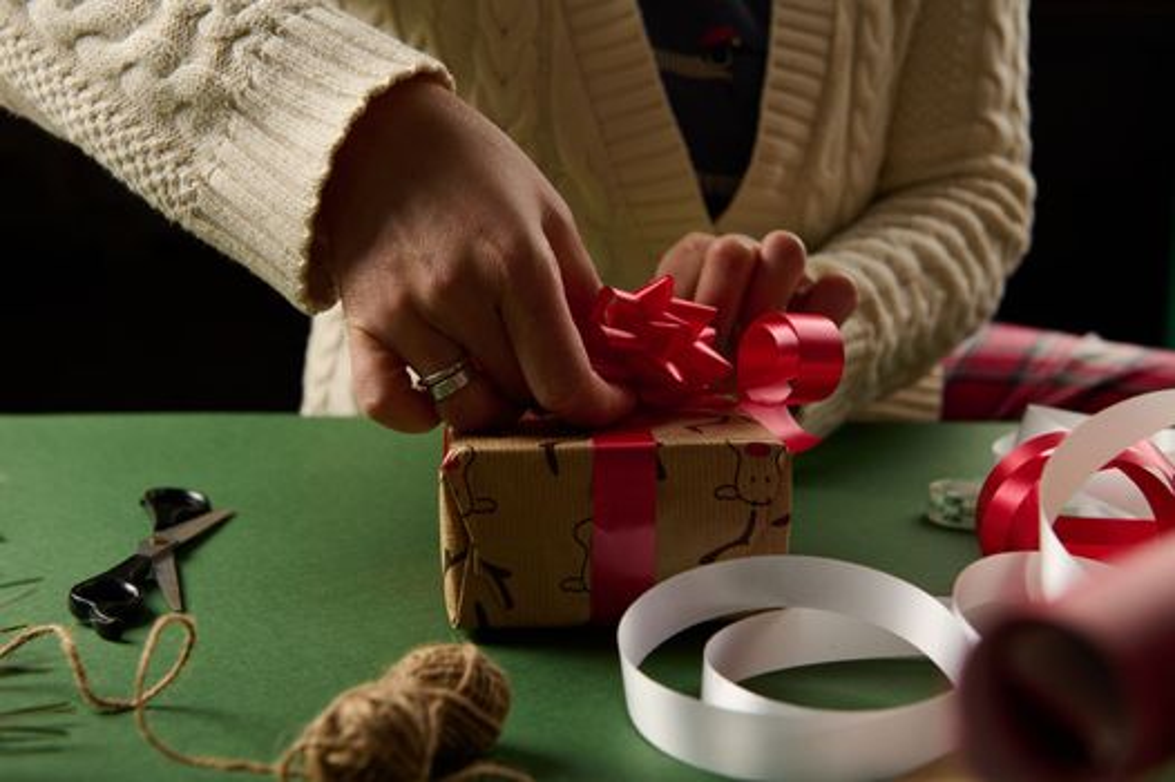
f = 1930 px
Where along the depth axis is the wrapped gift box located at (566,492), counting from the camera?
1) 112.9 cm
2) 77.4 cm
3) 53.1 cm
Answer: 2
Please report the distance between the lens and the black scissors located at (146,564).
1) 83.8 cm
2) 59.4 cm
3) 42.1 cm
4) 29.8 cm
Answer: 1
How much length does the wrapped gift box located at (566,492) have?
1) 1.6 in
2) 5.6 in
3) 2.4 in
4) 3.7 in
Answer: 2
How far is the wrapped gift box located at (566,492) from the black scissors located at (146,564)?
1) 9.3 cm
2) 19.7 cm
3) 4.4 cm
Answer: 2
